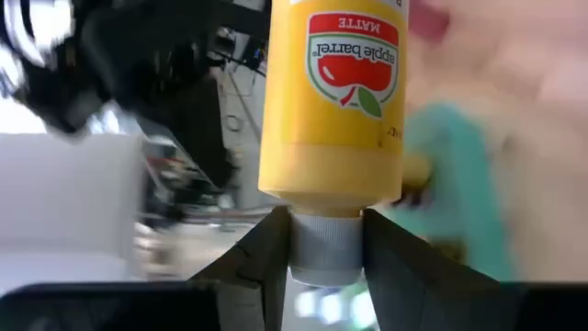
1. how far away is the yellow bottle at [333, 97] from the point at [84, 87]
17.9 centimeters
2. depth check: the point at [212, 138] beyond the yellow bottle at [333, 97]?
yes
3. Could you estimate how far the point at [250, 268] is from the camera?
6.3 centimeters
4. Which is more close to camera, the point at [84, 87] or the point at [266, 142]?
the point at [266, 142]
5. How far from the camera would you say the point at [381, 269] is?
8.2 centimeters
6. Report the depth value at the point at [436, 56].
42.6 centimeters
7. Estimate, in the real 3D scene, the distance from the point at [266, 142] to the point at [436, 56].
42.2 centimeters
